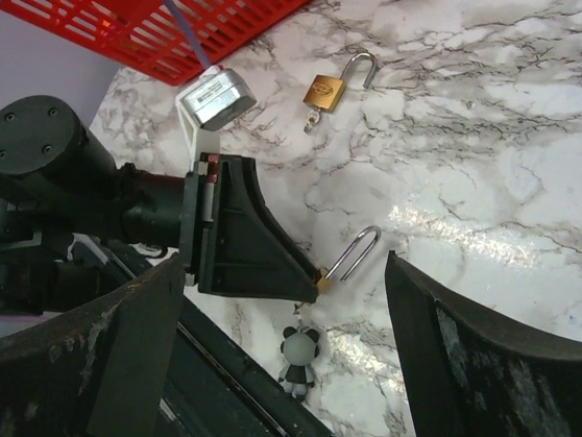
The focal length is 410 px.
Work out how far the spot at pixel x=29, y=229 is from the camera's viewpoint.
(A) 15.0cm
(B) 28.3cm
(B) 28.3cm
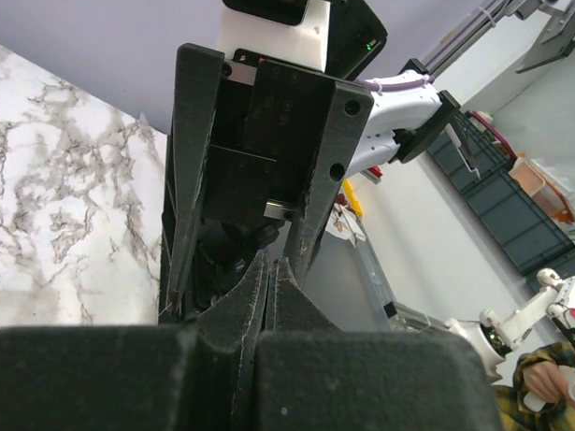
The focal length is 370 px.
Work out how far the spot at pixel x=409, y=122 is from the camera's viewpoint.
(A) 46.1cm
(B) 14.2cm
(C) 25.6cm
(A) 46.1cm
